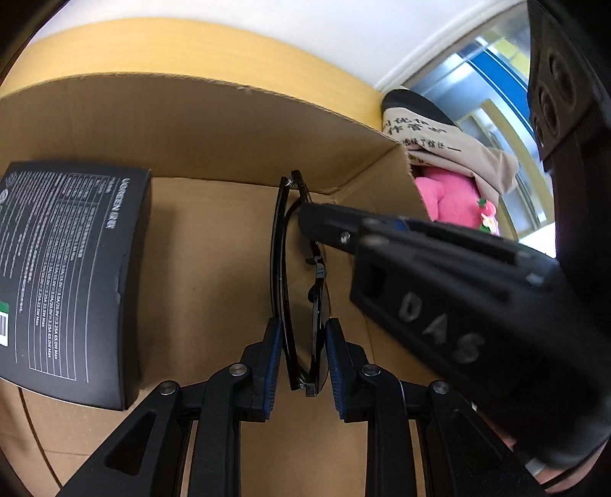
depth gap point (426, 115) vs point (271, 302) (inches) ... 10.7
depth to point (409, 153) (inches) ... 13.1
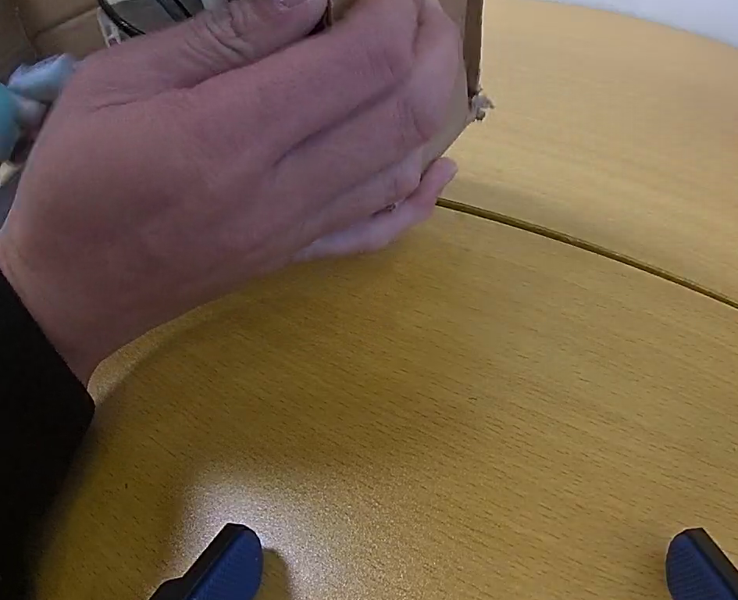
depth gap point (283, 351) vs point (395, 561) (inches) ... 2.3
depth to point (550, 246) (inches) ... 7.2
